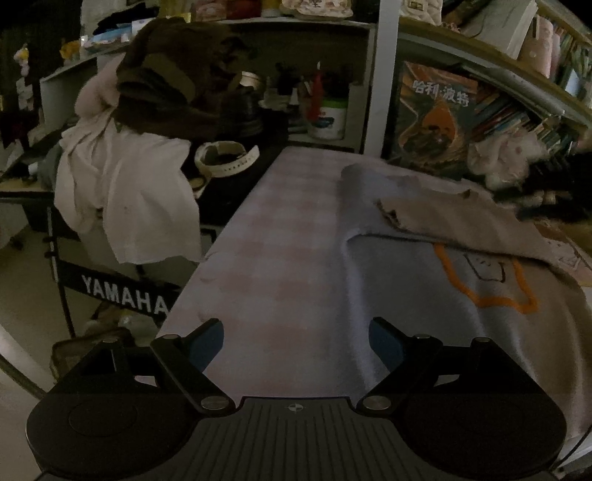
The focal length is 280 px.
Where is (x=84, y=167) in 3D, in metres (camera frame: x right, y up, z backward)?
(-0.355, 0.146, -0.342)

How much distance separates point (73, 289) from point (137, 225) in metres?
0.907

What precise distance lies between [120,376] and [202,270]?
206 millimetres

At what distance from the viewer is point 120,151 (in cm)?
34.5

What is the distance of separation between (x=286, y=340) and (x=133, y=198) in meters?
0.301

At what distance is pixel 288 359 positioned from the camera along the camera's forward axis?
195 millimetres

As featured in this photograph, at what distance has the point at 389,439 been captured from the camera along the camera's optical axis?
0.151ft

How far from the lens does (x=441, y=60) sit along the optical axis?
1.682ft

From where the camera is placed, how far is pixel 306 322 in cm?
22.3

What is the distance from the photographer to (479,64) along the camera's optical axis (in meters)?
0.449

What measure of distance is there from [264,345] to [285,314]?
0.035 m

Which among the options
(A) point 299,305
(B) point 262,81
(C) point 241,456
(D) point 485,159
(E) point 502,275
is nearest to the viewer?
(C) point 241,456

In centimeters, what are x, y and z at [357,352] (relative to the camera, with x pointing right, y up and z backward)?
(4.7, -7.6, -20.3)

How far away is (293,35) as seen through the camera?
2.031 feet

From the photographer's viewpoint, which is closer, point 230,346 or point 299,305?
point 230,346

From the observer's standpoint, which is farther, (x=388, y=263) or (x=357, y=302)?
(x=388, y=263)

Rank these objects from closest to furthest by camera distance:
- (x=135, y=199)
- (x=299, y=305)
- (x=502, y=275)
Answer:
(x=299, y=305) < (x=502, y=275) < (x=135, y=199)

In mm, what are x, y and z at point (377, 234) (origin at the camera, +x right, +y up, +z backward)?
(95, 24, -314)

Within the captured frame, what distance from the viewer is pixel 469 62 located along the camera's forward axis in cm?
46.1

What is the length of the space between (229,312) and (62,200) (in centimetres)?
40.3

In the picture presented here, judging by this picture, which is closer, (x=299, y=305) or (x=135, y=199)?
(x=299, y=305)

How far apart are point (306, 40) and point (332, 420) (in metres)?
0.865

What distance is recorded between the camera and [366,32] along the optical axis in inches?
18.42
